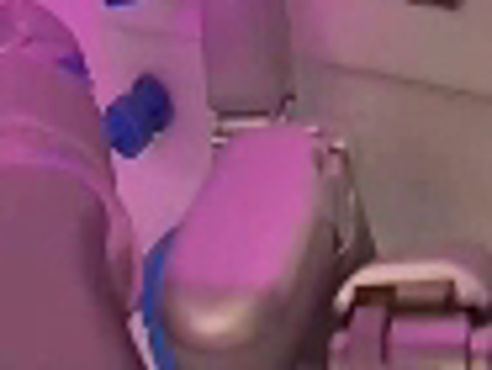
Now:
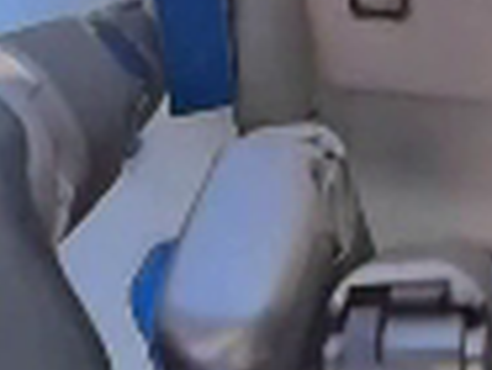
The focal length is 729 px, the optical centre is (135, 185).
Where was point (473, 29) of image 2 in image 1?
out of view
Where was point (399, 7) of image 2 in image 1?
out of view
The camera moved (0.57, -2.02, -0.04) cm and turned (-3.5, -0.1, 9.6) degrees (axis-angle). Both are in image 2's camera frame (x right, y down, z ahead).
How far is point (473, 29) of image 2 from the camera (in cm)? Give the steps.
In image 1: out of view, so can't triangulate
Estimated depth ≈ 12.2 cm
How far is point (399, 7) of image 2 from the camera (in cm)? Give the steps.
In image 1: out of view, so can't triangulate
Estimated depth ≈ 12.7 cm
